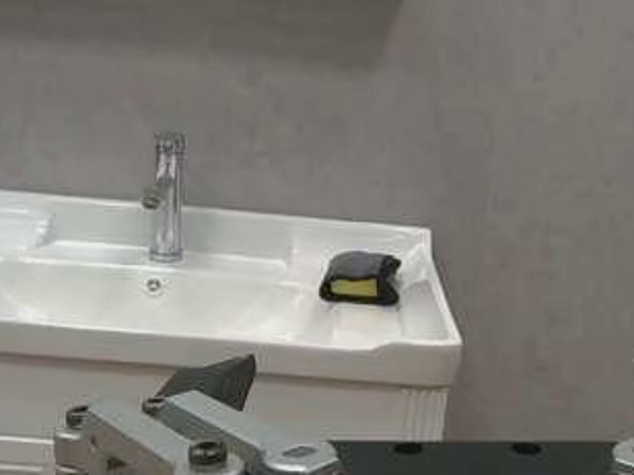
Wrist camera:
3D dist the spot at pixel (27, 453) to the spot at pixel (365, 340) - 38.4 centimeters
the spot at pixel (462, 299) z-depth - 130.6 centimeters
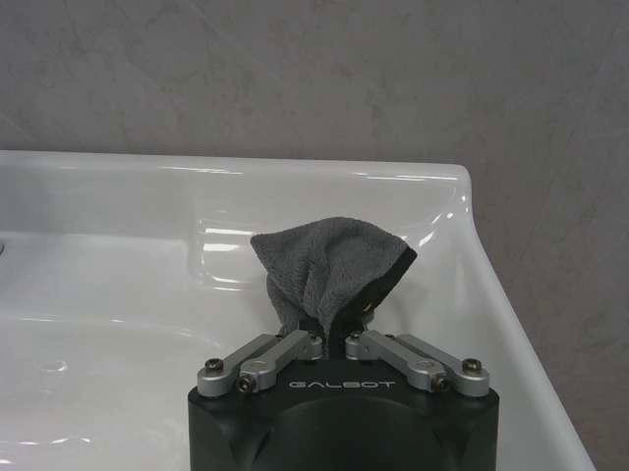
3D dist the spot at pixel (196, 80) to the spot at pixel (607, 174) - 32.8 centimeters
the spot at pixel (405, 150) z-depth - 30.1 centimeters
